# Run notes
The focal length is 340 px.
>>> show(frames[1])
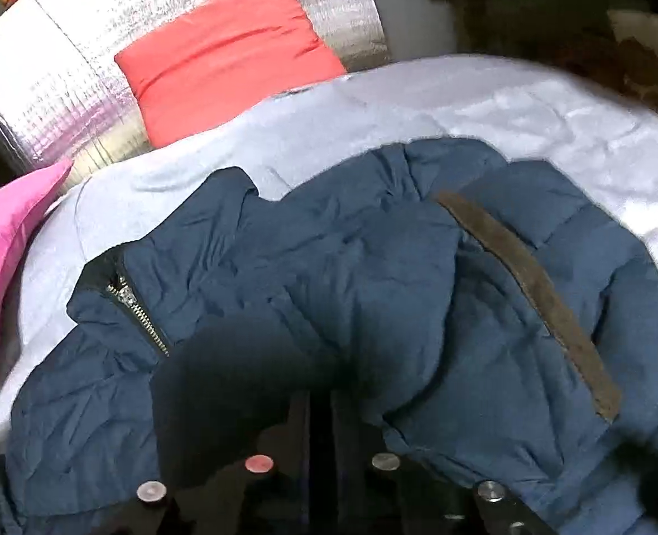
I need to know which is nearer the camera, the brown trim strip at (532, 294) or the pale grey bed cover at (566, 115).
Between the brown trim strip at (532, 294) and the pale grey bed cover at (566, 115), the one that comes first in depth is the brown trim strip.
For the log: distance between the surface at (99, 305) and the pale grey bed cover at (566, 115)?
The pale grey bed cover at (566, 115) lies at a distance from the surface at (99, 305) of about 45.7 centimetres.
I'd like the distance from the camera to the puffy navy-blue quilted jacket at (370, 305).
The puffy navy-blue quilted jacket at (370, 305) sits 13.7 centimetres from the camera.
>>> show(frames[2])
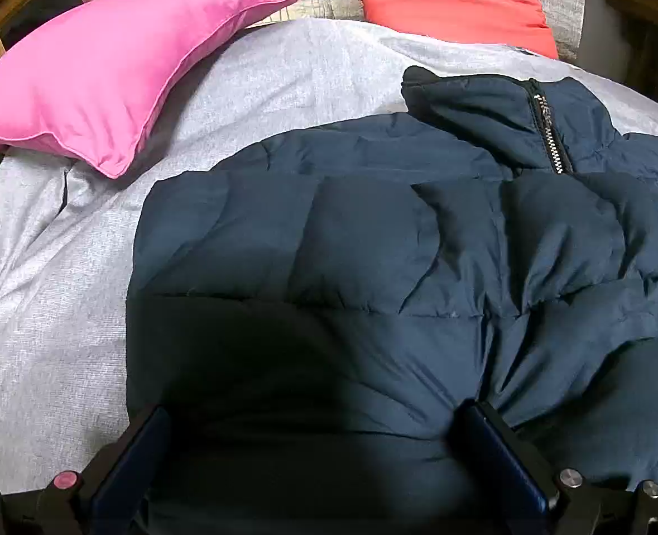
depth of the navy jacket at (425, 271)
The camera is separated from the navy jacket at (425, 271) by 11.3 centimetres.
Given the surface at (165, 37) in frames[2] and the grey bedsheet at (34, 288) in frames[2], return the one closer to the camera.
In the depth comparison of the surface at (165, 37) in frames[2] and the grey bedsheet at (34, 288) in frames[2], the closer one is the grey bedsheet at (34, 288) in frames[2].
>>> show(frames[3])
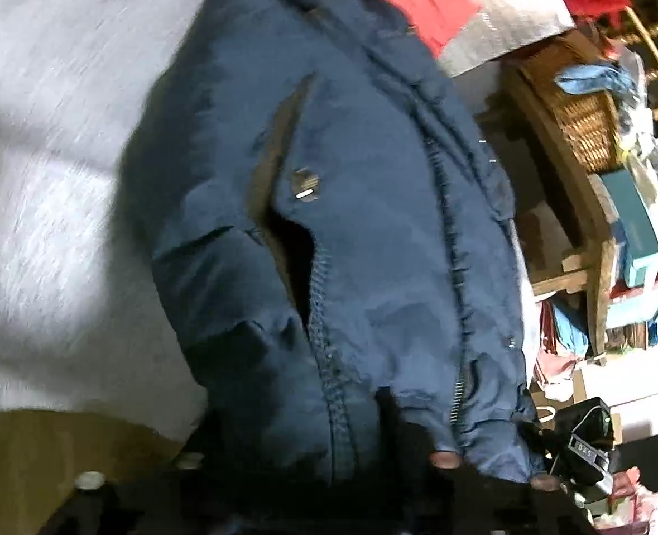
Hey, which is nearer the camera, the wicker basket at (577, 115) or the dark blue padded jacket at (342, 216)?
In the comparison between the wicker basket at (577, 115) and the dark blue padded jacket at (342, 216), the closer to the camera is the dark blue padded jacket.
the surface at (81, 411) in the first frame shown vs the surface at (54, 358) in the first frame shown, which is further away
Out of the surface at (81, 411) in the first frame shown and the surface at (54, 358) in the first frame shown, the one further from the camera is the surface at (54, 358) in the first frame shown.
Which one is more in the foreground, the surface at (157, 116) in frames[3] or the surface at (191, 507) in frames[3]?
The nearer to the camera, of the surface at (157, 116) in frames[3] and the surface at (191, 507) in frames[3], is the surface at (191, 507) in frames[3].
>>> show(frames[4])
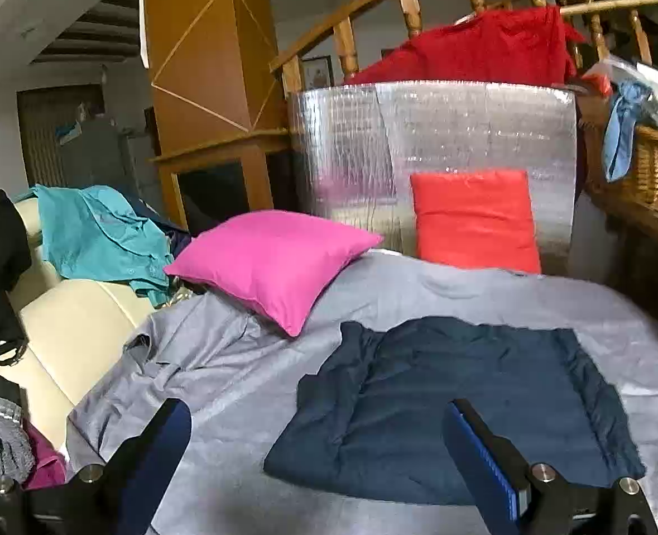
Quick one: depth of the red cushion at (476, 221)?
The red cushion at (476, 221) is at a depth of 101.0 centimetres.
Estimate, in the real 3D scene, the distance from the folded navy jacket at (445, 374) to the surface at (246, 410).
The distance from the folded navy jacket at (445, 374) to the surface at (246, 410) is 32.1 centimetres.
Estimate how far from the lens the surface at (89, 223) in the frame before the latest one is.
In camera coordinates, the surface at (89, 223) in the frame before the latest one has a depth of 10.2 centimetres.
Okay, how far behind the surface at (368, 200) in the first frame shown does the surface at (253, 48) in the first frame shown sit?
Seen from the camera, the surface at (253, 48) in the first frame shown lies further off than the surface at (368, 200) in the first frame shown by about 36.0 centimetres.
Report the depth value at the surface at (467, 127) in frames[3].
The distance between the lens and the surface at (467, 127) in frames[3] is 37.3 centimetres.
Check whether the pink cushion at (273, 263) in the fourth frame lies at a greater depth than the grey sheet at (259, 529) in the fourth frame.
yep
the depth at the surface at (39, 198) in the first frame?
Seen from the camera, the surface at (39, 198) in the first frame lies at a depth of 37.2 centimetres.
